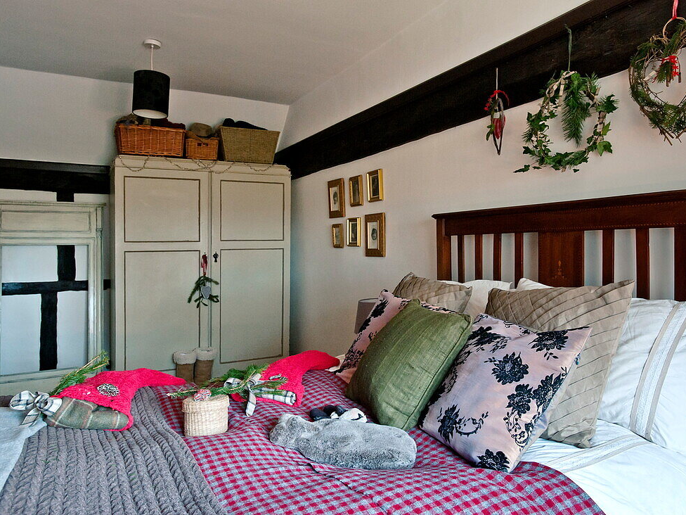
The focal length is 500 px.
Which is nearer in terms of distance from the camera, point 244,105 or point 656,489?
point 656,489

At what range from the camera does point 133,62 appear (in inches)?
132

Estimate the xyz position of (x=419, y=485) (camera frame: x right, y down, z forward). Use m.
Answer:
(0.16, 0.48, 1.04)

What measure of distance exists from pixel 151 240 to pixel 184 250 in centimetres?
25

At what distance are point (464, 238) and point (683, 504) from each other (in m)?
1.47

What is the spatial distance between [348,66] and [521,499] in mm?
2995

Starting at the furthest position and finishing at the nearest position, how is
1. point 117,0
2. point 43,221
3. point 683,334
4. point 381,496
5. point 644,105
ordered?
point 43,221 > point 117,0 > point 644,105 > point 683,334 > point 381,496

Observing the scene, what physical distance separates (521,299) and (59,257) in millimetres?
3564

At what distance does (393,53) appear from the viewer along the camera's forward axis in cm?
295

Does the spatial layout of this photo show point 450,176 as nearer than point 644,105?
No

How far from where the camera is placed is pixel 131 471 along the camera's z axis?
41.8 inches

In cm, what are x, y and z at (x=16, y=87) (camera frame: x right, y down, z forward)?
(-229, -119, 346)

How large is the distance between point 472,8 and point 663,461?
2.05m

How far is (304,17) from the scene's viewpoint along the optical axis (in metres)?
2.69

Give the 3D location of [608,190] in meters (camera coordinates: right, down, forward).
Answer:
(0.96, -0.24, 1.81)

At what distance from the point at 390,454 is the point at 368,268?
2083 mm

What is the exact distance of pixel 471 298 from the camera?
201cm

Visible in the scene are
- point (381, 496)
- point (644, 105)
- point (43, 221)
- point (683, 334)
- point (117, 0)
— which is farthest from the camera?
point (43, 221)

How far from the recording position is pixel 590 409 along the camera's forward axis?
1303mm

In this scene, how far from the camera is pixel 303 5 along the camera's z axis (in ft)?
8.37

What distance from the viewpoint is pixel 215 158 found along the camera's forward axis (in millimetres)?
3845

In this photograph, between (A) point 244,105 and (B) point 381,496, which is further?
(A) point 244,105

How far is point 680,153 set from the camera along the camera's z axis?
1.60 metres
